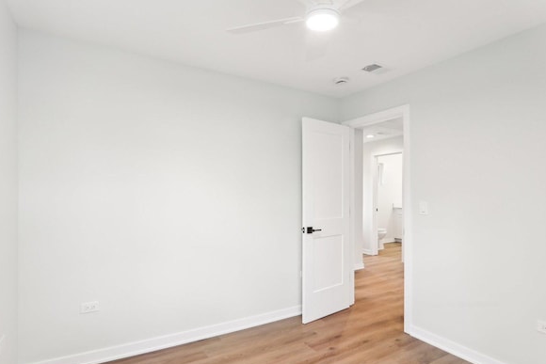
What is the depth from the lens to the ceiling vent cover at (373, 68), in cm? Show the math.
Edge pixels: (362, 70), (381, 65)
Real span across the line of sight ≈ 19.6 cm
Span in pixels = √((381 - 362)² + (70 - 65)²) = 20 px
Focal length ≈ 300 px
Depth = focal length · real span / span in pixels = 300 · 19.6 / 20 = 294.0 cm
